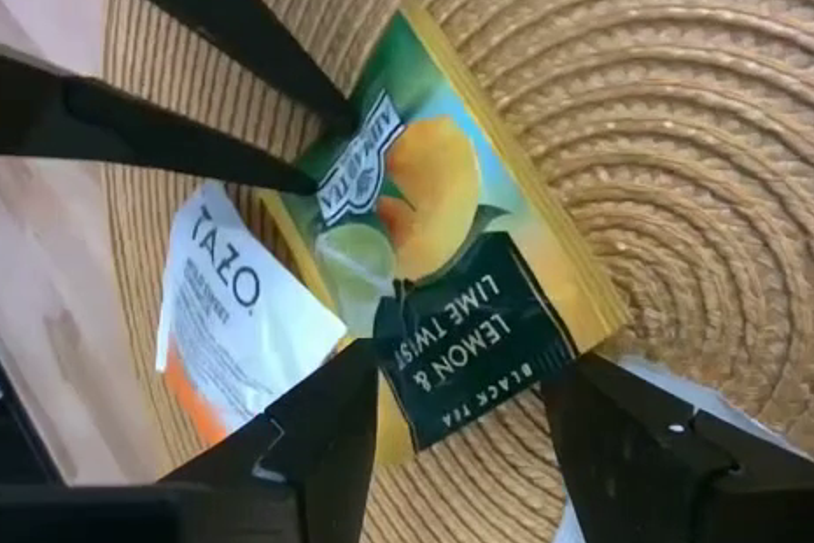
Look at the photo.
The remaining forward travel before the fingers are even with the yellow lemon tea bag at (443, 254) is 8mm.
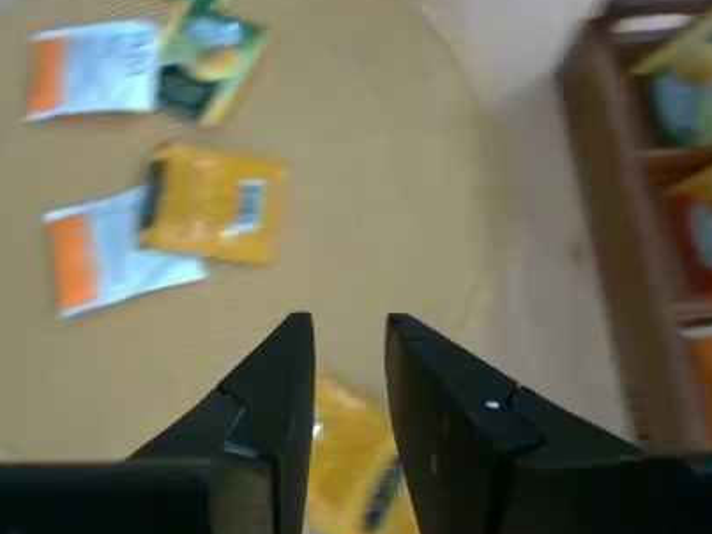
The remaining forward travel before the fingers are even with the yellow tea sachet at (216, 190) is 228mm.
